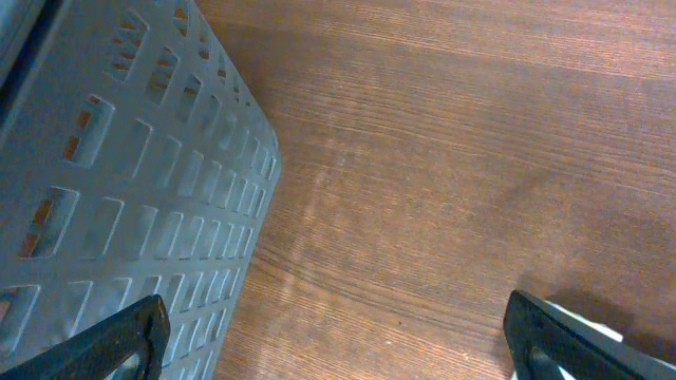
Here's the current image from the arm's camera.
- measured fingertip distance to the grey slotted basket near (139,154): 12 cm.
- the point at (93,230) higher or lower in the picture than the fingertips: Higher.
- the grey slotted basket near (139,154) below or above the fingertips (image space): Above.
